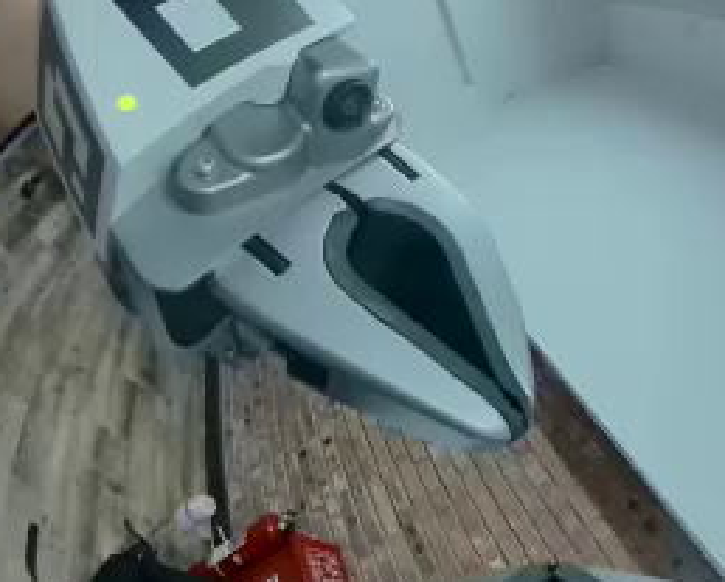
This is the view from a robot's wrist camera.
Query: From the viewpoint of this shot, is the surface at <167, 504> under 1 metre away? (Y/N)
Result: N
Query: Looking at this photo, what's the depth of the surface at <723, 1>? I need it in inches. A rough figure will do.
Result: Maybe 53 inches.
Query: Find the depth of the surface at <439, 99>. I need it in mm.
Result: About 2556 millimetres.
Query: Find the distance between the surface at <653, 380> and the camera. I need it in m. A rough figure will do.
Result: Approximately 0.91 metres.
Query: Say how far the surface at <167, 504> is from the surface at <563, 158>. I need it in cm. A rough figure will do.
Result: Best guess: 223 centimetres.
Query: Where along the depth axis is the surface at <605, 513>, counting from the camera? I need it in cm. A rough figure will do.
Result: Maybe 88 centimetres.
